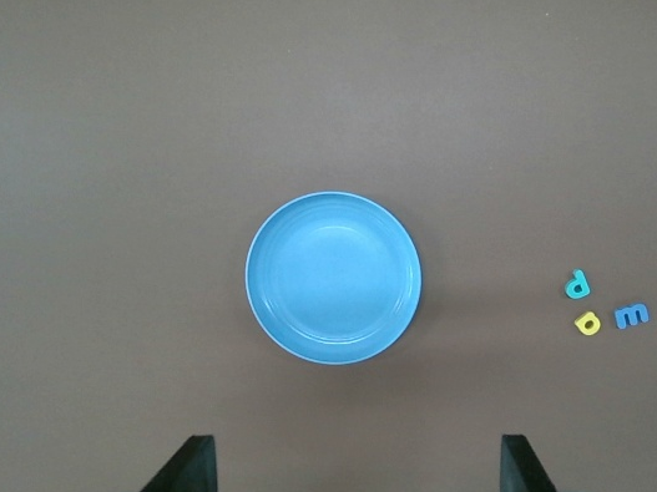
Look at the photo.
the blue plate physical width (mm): 197
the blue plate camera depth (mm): 560
